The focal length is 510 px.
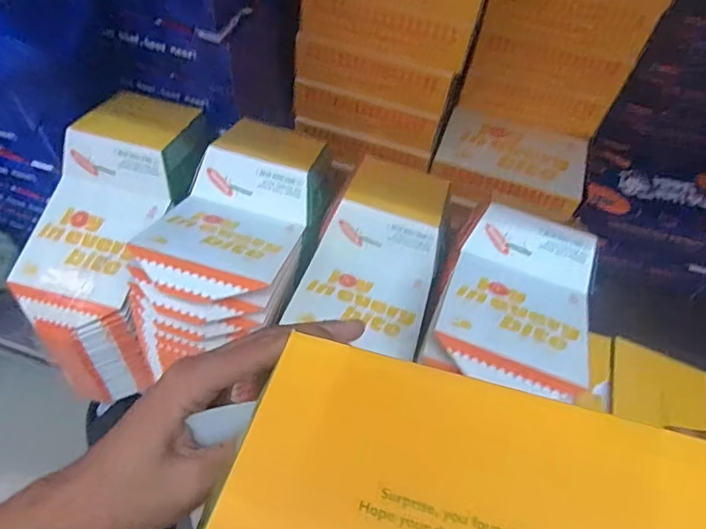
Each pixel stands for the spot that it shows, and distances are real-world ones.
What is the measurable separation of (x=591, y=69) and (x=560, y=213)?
6.46 inches

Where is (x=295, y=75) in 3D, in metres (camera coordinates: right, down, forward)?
(-0.066, -0.217, 0.583)

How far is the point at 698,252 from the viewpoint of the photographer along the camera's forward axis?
1.946 ft

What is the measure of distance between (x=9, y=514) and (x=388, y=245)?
12.76 inches

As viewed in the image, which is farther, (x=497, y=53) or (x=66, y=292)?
(x=497, y=53)

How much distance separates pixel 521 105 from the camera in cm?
62.0

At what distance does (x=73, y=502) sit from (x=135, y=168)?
31.5 cm

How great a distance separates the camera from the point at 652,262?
619 mm

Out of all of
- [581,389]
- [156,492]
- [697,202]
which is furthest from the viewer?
[697,202]

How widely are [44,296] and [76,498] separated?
27.1 centimetres

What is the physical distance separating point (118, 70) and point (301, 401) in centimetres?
43.6

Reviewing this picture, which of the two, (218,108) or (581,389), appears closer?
(581,389)

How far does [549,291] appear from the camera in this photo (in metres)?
0.413

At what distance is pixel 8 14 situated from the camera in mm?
411

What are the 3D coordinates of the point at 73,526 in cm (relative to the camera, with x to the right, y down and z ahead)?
(-11.4, 10.7, 20.6)

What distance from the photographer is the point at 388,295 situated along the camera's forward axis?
0.453 meters

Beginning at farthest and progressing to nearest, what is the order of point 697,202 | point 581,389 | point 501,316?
point 697,202
point 501,316
point 581,389

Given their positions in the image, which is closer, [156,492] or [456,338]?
[156,492]

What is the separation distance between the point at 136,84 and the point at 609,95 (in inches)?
20.29

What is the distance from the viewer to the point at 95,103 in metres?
0.489

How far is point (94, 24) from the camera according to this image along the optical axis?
1.472 ft

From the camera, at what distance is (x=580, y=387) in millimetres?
329

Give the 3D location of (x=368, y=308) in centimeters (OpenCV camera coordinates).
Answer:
(1.3, 3.6, 41.9)
